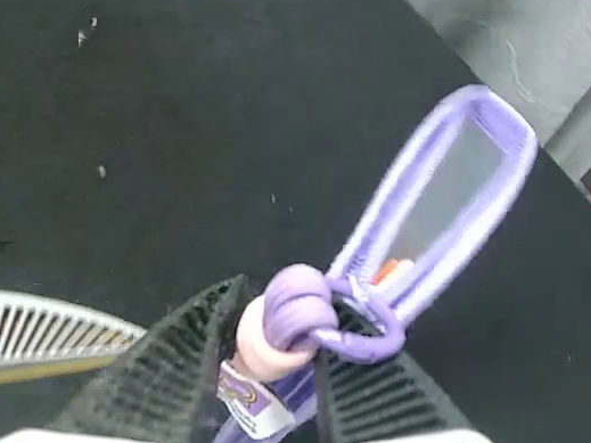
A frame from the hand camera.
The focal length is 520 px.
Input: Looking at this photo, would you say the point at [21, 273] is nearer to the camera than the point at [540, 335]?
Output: Yes
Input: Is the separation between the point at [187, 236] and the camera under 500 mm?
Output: Yes
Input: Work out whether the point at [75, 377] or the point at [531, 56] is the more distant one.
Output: point at [531, 56]
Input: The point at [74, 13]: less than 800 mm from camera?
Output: Yes
